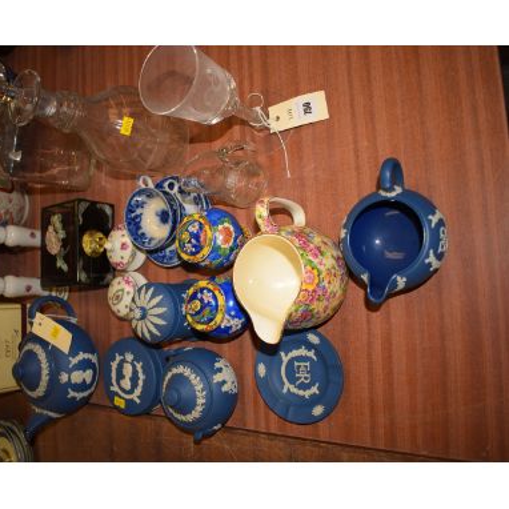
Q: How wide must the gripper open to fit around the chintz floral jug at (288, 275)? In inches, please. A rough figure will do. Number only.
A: 5
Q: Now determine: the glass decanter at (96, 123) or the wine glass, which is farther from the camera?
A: glass decanter
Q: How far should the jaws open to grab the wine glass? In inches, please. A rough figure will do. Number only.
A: 3
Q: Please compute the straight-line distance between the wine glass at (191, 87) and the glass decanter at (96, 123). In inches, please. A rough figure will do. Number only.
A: 6
